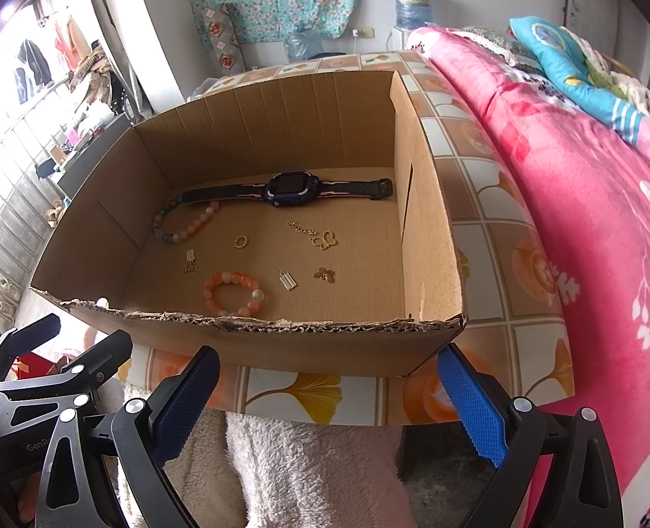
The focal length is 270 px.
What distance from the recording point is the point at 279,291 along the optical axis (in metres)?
0.213

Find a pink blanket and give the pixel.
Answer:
(587,205)

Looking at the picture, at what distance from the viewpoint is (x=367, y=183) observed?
0.826ft

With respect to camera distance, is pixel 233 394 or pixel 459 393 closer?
pixel 459 393

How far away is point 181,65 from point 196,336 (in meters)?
1.995

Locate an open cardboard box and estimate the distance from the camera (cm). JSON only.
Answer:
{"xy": [428, 231], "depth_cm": 11.3}

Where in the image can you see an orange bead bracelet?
[234,293]

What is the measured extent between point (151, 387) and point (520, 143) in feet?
1.666

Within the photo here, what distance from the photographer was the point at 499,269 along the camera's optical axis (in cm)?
19.0

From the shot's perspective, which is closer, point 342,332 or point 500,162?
point 342,332

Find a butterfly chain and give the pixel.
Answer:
(325, 240)

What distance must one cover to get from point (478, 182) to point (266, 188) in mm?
218

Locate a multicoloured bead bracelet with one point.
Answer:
[186, 225]

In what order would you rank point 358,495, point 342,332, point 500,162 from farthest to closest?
point 500,162
point 358,495
point 342,332

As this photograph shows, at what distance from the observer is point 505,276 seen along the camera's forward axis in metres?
0.185

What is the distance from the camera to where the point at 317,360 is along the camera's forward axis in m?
0.125

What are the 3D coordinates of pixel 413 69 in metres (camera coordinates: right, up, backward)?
(0.176, 0.397, -0.426)

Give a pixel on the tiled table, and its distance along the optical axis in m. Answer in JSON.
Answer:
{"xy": [499, 258], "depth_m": 0.195}

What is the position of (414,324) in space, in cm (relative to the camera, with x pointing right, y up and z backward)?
(2.5, -1.7, -7.1)

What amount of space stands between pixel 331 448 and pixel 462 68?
0.652 metres

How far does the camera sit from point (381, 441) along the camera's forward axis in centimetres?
18.5

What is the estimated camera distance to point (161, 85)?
4.123 ft

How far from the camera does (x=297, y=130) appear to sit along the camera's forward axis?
0.244 meters
